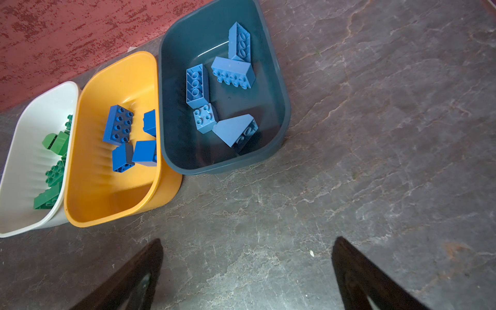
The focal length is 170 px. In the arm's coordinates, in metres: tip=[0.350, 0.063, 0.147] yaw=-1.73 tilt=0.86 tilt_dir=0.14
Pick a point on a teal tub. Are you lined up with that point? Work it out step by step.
Teal tub: pixel (287, 107)
Spot straight below the gripper: (278, 231)
Gap right in the picture ≈ 0.027 m
Gap up in the picture ≈ 0.117 m
Picture right, in the arm's axes = (cos(yaw), sin(yaw)) = (cos(-1.73), sin(-1.73)) = (-0.159, -0.987)
Picture up, in the arm's axes = (-sin(yaw), cos(yaw)) = (0.987, -0.159)
Move = gap right × picture right + gap up × picture up = 0.027 × (-0.159, -0.987) + 0.117 × (0.987, -0.159) = (0.111, -0.045) m
New position = tip + move = (0.350, 0.063) + (0.111, -0.045) = (0.461, 0.018) m
Length of the move = √(0.111² + (-0.045)²) = 0.120 m
Lined up (within 0.02 m)? 0.120 ≥ 0.02, so no
